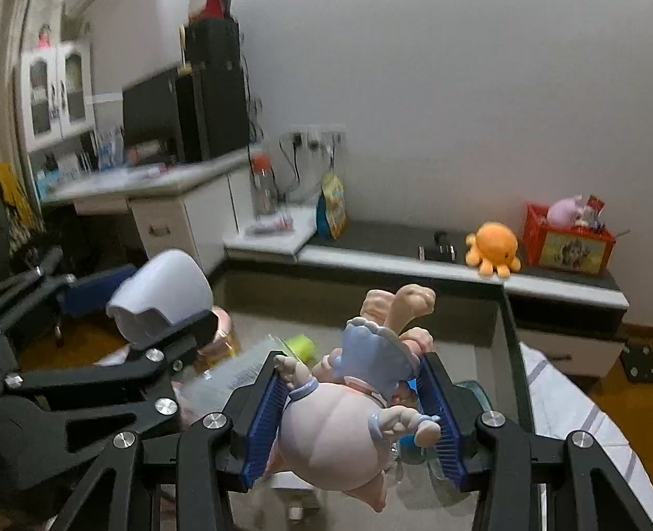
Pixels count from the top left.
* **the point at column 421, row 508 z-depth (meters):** 0.143
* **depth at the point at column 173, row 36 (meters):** 1.187
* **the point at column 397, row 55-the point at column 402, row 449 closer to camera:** point at column 402, row 449
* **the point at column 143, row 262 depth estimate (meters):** 2.024
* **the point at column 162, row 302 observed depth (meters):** 0.133
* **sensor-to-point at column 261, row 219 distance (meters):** 1.288
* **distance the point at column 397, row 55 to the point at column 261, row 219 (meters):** 0.834
